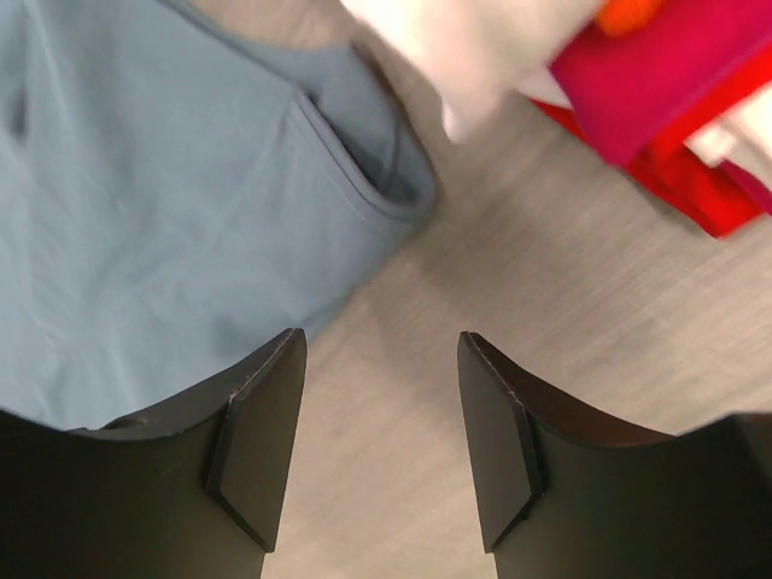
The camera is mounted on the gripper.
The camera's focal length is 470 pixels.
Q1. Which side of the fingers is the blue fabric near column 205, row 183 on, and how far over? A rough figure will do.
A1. That's 9 centimeters left.

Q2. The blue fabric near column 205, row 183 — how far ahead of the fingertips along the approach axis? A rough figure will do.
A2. It's 11 centimeters.

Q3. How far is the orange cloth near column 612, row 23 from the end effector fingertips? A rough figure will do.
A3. That's about 11 centimeters.

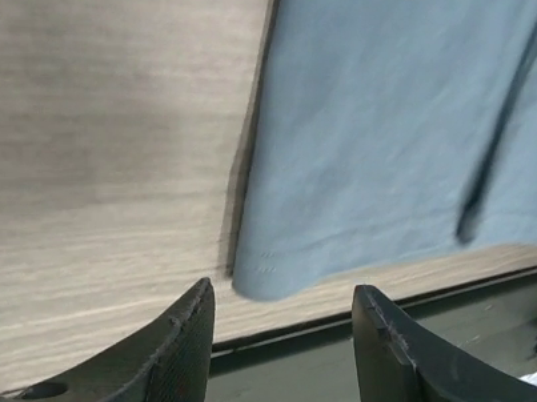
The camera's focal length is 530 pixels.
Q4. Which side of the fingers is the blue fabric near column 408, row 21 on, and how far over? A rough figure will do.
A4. That's 5 centimeters right.

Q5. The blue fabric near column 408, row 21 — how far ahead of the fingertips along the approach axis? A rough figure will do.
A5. It's 11 centimeters.

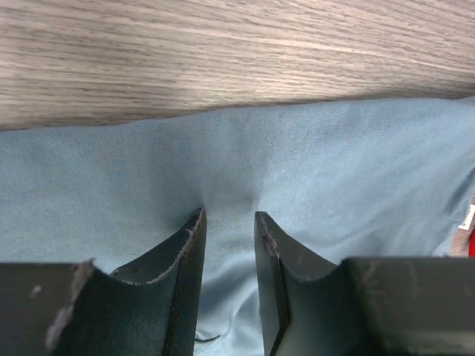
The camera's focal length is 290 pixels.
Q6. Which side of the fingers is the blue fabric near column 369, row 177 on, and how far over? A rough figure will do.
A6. That's 9 centimeters right.

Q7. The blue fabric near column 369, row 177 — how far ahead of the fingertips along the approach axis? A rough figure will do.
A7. It's 4 centimeters.

